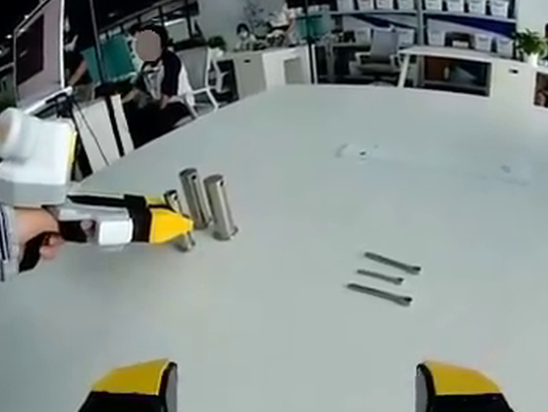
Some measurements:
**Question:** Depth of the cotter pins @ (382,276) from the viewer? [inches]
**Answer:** 10.3

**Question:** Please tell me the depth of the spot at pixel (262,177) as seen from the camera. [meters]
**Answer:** 0.465

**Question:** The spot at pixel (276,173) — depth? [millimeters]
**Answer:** 471

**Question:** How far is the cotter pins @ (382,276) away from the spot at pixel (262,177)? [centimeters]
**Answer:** 24.9

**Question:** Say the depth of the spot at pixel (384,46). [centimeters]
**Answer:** 451.7

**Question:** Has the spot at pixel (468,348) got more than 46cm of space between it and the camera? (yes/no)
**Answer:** no

